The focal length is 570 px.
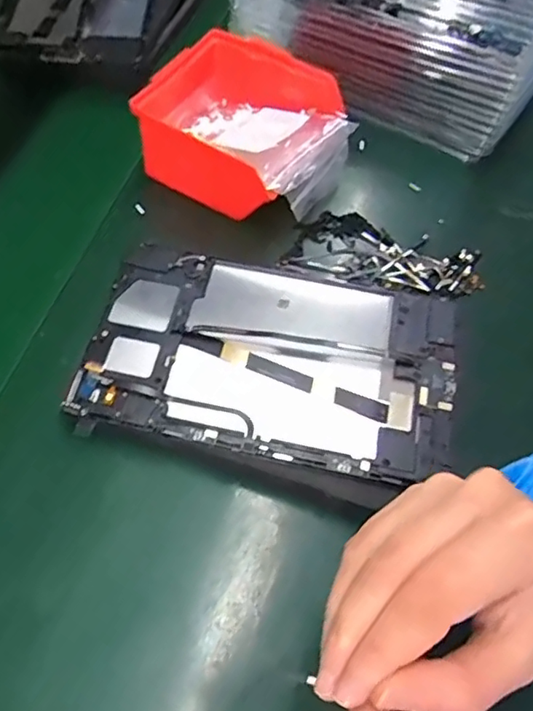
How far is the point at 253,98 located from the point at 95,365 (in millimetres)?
297

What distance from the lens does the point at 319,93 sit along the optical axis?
50.2 centimetres

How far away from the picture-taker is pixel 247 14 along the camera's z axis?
567mm

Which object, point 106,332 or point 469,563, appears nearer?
point 469,563

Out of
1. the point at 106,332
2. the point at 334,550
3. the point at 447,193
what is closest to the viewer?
the point at 334,550

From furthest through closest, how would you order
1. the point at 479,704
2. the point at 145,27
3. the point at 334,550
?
1. the point at 145,27
2. the point at 334,550
3. the point at 479,704

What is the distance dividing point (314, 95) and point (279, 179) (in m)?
0.104

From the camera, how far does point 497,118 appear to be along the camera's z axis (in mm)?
513

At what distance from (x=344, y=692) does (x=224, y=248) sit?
376 mm

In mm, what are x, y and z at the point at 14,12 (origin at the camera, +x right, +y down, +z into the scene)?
(-249, -330, 584)

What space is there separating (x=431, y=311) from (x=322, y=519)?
0.169m

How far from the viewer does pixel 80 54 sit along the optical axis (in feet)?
1.803

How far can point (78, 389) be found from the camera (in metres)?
0.358

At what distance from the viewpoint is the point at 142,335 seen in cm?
39.0

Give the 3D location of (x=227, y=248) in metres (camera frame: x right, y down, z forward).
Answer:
(-0.034, -0.086, 0.490)

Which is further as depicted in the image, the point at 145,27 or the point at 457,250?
the point at 145,27

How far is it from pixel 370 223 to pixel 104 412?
0.273 meters

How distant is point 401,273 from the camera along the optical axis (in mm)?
467

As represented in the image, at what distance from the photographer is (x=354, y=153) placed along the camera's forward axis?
542 millimetres

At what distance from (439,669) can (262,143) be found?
0.431 meters

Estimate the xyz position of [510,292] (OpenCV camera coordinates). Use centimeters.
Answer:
(18.6, -4.5, 46.9)

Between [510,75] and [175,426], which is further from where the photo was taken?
[510,75]

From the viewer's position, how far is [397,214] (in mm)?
500
